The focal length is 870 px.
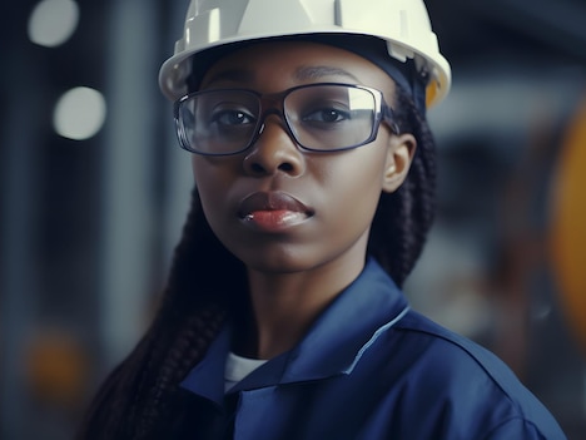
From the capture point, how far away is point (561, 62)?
4.88 m

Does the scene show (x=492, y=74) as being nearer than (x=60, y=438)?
Yes

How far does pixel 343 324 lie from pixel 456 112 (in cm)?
370

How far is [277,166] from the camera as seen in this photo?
929 millimetres

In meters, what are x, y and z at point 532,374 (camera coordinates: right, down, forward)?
(0.98, 0.63, 3.56)

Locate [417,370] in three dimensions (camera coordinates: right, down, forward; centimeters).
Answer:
(13, 15, 89)

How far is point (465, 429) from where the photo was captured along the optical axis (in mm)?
837

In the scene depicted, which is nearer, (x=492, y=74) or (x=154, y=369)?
(x=154, y=369)

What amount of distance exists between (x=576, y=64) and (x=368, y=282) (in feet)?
13.3

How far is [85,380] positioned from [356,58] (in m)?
4.09

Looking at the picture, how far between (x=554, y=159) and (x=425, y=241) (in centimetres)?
192

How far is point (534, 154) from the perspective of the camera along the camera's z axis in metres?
3.15

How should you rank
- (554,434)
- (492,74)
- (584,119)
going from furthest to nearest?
(492,74), (584,119), (554,434)

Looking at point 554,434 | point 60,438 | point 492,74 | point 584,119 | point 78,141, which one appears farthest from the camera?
point 78,141

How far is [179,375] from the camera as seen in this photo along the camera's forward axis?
1.08 m

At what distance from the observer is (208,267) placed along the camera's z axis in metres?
1.19

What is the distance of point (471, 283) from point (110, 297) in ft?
12.7

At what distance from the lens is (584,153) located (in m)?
1.98

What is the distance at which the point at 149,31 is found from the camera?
4.16 metres

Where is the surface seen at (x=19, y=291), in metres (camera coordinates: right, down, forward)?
(-1.68, 0.44, 5.35)

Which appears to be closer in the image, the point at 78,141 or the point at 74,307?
the point at 78,141

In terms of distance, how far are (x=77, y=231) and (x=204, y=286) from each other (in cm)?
996

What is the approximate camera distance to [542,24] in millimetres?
4201
